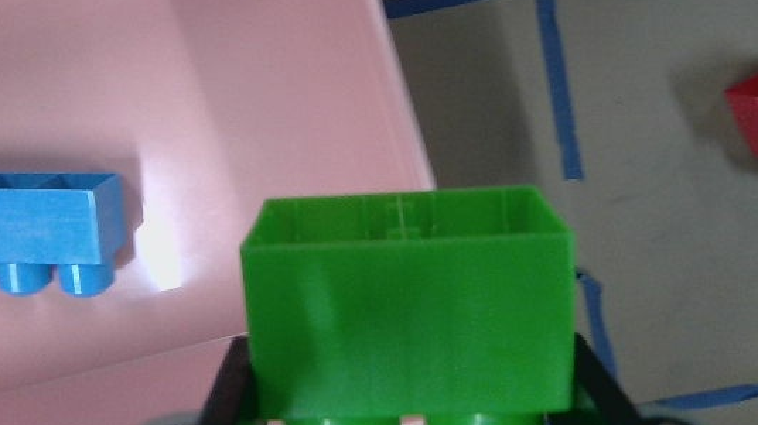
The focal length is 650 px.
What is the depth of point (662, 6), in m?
0.32
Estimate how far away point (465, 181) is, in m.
0.34
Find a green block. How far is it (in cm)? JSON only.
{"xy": [407, 304], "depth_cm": 12.6}
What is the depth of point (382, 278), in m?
0.12
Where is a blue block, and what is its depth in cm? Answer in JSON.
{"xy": [9, 228], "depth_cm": 31.3}
